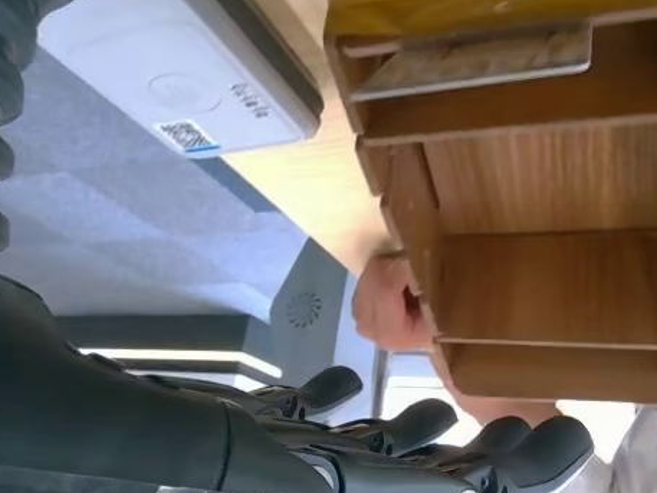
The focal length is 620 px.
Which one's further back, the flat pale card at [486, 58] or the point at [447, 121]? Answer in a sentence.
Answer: For the flat pale card at [486, 58] versus the point at [447, 121], the deeper object is the point at [447, 121].
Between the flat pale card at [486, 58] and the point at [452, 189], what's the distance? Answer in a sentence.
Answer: In the real scene, the flat pale card at [486, 58] and the point at [452, 189] are separated by 12.6 cm, point to point.
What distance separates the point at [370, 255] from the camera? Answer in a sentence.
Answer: Relative to the camera, the point at [370, 255] sits at a depth of 49.7 cm.
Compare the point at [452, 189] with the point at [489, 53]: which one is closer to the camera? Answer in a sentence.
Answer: Looking at the point at [452, 189] and the point at [489, 53], the camera sits closer to the point at [489, 53].
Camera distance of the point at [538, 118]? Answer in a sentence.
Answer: The distance from the camera to the point at [538, 118] is 18.7 cm.
